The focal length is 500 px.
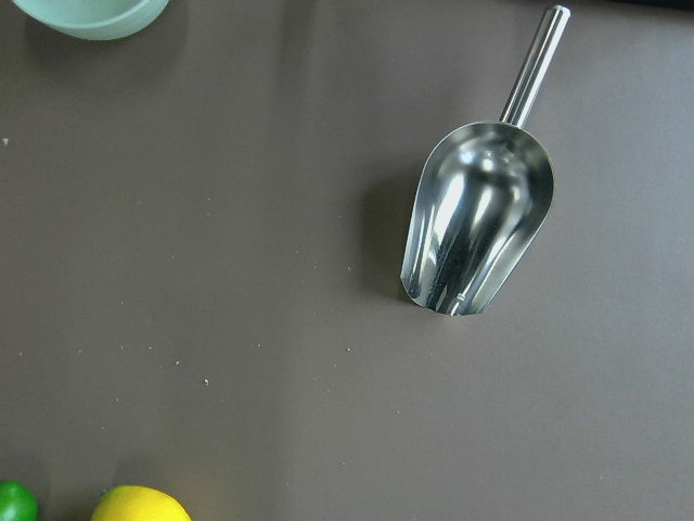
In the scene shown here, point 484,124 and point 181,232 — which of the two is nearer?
point 484,124

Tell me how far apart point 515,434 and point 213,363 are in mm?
244

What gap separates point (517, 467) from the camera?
39.1 centimetres

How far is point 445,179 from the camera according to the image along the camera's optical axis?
1.266ft

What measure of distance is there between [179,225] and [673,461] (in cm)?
43.5

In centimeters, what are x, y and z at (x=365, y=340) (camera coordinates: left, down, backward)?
(-1.4, 6.5, -39.8)

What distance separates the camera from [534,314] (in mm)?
403

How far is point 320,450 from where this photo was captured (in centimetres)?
38.9

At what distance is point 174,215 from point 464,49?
0.912 feet

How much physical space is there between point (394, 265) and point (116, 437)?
25.5 cm

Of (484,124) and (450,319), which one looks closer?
(484,124)

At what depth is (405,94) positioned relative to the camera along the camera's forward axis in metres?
0.42

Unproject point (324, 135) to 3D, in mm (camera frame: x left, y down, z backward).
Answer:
(19, -102, -413)

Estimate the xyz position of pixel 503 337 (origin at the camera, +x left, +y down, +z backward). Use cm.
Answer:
(-12.4, 6.2, -40.1)

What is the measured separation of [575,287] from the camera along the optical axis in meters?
0.41

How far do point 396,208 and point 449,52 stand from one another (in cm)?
14.1

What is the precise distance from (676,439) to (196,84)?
0.48m

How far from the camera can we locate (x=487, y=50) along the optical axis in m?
0.42

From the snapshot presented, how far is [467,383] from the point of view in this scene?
39.6 centimetres

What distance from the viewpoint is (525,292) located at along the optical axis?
0.40 metres
